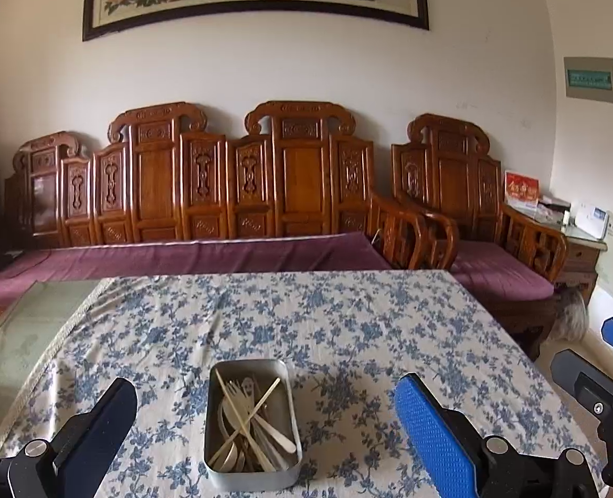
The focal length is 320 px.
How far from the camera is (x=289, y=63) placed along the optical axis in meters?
1.397

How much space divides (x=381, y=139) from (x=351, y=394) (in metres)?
1.372

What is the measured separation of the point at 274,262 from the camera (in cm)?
124.2

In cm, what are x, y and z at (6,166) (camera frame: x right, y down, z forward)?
(-178.3, -59.6, 128.6)

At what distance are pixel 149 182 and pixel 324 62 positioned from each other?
3.425ft

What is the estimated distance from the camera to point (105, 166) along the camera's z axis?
4.521 feet

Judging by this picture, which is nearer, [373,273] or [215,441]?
[215,441]

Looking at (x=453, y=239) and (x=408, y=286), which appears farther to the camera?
(x=453, y=239)

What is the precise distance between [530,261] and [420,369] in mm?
1223

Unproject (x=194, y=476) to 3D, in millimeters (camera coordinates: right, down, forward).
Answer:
(-142, 299, 329)

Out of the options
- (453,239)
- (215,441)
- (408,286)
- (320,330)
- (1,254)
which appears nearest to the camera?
(215,441)

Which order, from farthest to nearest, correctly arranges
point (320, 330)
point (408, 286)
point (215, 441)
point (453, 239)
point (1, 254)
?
point (1, 254) → point (453, 239) → point (408, 286) → point (320, 330) → point (215, 441)

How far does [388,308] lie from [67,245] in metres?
1.611

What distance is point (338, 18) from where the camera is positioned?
1.330 metres

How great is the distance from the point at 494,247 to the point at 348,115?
1.002 m

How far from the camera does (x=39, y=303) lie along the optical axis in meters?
0.686

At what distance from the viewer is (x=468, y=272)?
3.828 feet

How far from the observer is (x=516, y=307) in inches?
42.63

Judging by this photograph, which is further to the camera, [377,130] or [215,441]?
[377,130]

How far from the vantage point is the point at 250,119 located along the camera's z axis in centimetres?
143.0

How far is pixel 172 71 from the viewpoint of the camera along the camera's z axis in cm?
133.2

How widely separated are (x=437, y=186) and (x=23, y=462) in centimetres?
175.6

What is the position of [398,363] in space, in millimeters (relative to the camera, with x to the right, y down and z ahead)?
(181, 213, 573)
